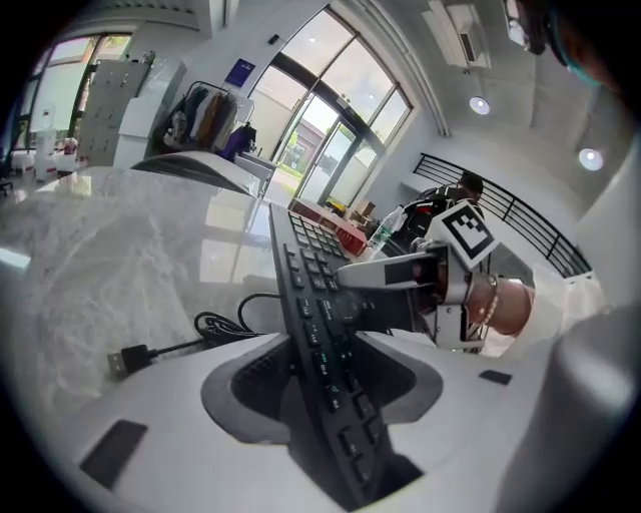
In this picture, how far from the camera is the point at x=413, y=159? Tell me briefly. From the viewpoint of this photo, the point at x=413, y=159 is 3928 millimeters away.
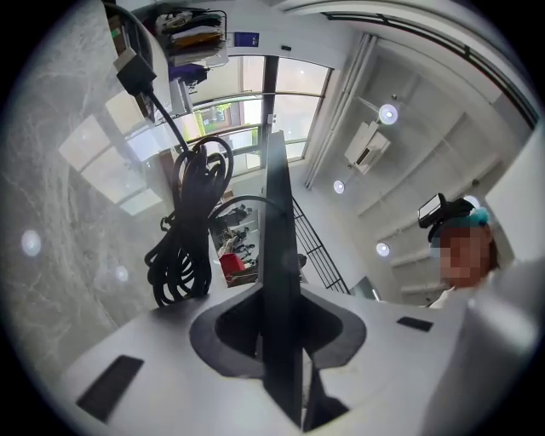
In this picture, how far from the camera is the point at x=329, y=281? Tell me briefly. From the viewpoint of this photo, the point at x=329, y=281 is 4557 millimeters away.
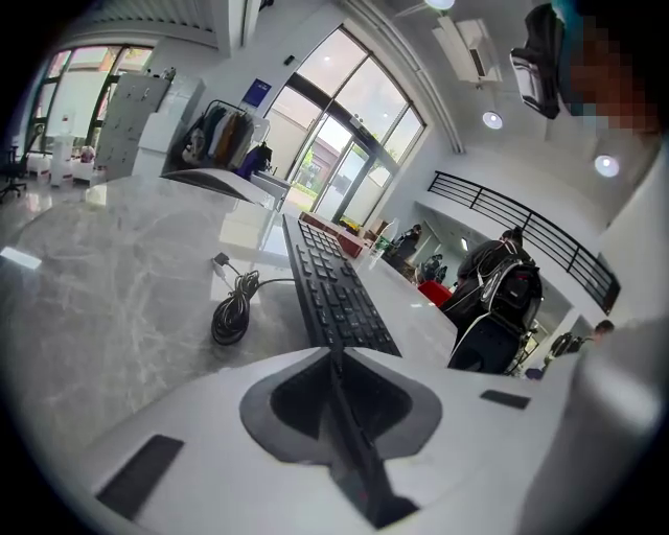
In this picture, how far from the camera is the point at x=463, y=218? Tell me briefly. From the viewpoint of this photo, the point at x=463, y=218 is 3590 millimeters away.
